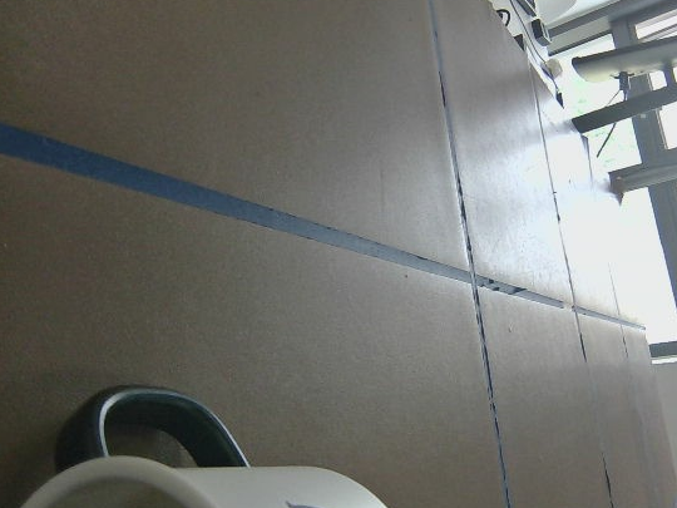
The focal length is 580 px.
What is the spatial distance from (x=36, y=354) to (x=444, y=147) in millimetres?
400

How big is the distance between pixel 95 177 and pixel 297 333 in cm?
11.8

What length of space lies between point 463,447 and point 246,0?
1.041 feet

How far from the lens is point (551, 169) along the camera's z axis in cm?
88.7

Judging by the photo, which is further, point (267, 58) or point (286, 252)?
point (267, 58)

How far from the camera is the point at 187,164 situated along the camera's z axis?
9.64 inches

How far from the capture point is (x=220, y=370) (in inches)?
9.23

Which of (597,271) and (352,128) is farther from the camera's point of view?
(597,271)

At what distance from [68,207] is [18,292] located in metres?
0.034

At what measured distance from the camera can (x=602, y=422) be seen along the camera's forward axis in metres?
0.804

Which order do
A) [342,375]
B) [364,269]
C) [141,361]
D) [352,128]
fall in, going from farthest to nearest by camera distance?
[352,128] → [364,269] → [342,375] → [141,361]

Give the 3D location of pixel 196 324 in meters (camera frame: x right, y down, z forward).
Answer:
(-0.056, 0.027, 0.229)

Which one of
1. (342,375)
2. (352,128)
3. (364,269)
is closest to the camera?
(342,375)

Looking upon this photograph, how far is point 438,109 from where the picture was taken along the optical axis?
51.5cm

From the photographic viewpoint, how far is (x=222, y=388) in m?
0.233

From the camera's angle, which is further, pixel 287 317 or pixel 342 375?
pixel 342 375

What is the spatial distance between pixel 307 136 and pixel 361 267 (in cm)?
8.2

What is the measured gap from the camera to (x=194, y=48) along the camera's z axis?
265 mm

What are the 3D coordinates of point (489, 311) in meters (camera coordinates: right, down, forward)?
(0.134, 0.051, 0.513)

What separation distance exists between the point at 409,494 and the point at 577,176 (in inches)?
35.14

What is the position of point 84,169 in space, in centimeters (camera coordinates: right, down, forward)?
(-8.7, -2.9, 20.3)

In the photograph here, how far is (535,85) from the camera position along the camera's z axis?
3.036ft

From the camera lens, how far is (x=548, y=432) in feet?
1.913
